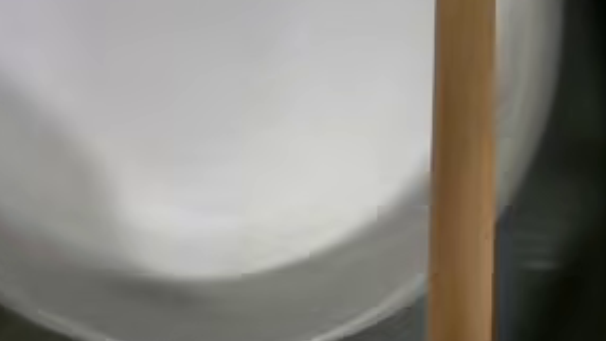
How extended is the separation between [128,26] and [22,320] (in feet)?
0.34

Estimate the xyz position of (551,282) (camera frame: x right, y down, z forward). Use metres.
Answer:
(0.079, 0.036, 0.208)

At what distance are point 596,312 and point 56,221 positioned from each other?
0.559 ft

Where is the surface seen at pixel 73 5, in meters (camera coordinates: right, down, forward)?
(-0.061, -0.044, 0.209)

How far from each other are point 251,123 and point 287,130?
10mm

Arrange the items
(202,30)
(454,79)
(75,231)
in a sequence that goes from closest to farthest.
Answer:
(454,79)
(202,30)
(75,231)

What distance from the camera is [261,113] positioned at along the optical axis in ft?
0.68

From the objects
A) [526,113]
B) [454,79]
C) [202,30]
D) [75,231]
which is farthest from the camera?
[75,231]

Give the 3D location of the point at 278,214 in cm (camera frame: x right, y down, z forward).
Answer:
(-0.6, 1.4, 21.5)

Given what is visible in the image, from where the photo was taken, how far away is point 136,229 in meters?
0.22

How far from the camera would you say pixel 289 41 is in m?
0.20

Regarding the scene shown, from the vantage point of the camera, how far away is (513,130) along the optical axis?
182 millimetres

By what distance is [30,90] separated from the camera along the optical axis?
8.56 inches

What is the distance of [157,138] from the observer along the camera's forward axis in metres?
0.21

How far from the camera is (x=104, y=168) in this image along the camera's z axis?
0.723 ft

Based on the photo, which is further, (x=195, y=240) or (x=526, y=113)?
(x=195, y=240)

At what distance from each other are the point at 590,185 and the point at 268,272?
103 mm

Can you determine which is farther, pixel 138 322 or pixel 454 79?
pixel 138 322

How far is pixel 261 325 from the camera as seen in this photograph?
8.39 inches

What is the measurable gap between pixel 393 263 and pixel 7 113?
0.12 m

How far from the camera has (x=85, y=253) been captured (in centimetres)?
22.7

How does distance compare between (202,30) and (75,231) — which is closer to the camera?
(202,30)

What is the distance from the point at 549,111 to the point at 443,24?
4.85 inches
